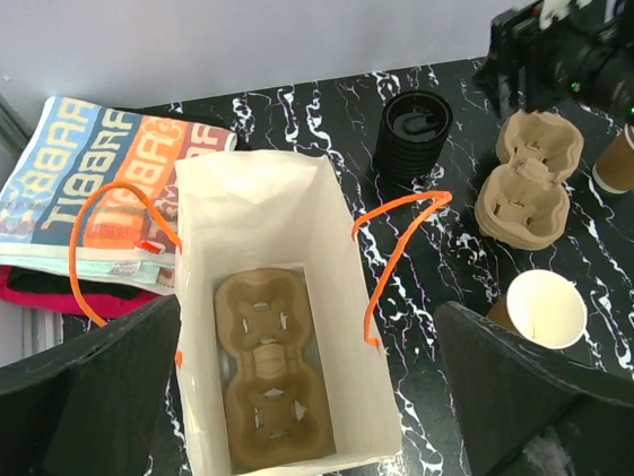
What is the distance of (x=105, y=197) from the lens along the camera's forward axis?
0.533 meters

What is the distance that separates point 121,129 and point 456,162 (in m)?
0.477

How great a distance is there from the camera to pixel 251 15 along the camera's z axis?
0.576m

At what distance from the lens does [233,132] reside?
59.9cm

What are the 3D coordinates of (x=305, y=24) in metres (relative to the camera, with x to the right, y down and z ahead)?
(-0.015, -0.292, 0.611)

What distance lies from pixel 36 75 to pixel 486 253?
2.090 feet

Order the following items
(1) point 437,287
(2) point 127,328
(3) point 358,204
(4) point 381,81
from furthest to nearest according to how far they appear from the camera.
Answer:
(4) point 381,81, (3) point 358,204, (1) point 437,287, (2) point 127,328

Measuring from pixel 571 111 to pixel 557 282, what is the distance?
1.239ft

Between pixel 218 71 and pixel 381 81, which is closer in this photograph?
pixel 218 71

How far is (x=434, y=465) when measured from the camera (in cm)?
48.0

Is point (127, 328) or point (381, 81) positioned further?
point (381, 81)

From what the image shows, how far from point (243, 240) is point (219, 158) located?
13.2 cm

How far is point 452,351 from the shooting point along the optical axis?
0.132 m

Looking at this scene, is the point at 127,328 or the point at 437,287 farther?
the point at 437,287

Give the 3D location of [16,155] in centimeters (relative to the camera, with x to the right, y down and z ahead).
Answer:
(-43.2, -11.9, 63.1)

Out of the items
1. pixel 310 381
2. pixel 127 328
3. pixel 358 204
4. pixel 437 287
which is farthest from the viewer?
pixel 358 204

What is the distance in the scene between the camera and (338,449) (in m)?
0.427

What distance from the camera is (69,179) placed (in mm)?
547

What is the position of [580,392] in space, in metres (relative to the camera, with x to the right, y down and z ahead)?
(0.044, 0.026, 0.072)

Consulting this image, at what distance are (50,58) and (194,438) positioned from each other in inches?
20.81

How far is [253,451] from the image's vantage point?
1.478 feet

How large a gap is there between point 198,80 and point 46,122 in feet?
0.693

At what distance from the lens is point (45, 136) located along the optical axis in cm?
58.1
